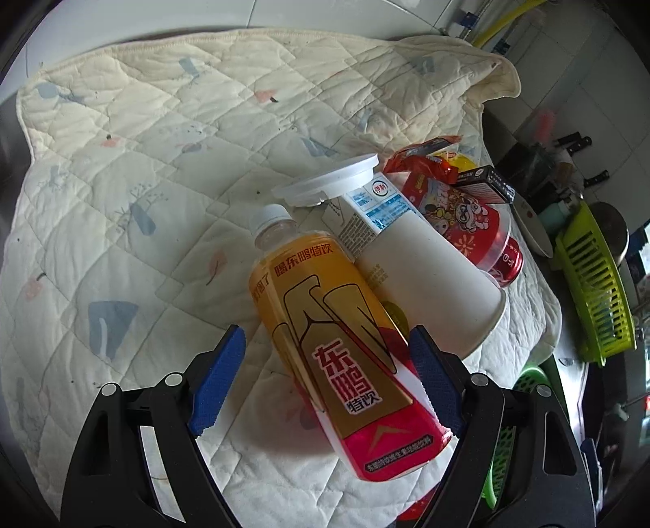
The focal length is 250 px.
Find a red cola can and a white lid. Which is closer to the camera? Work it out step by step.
Red cola can: pixel (508, 260), depth: about 21.3 cm
White lid: pixel (325, 179), depth: about 16.9 cm
Comparison: 16.9 < 21.3
Closer: white lid
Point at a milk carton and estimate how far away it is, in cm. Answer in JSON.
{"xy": [374, 211], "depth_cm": 19.5}
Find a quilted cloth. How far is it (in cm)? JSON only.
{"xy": [163, 171], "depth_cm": 19.0}
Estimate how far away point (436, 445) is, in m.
0.080
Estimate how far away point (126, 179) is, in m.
0.171
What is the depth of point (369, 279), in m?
0.142
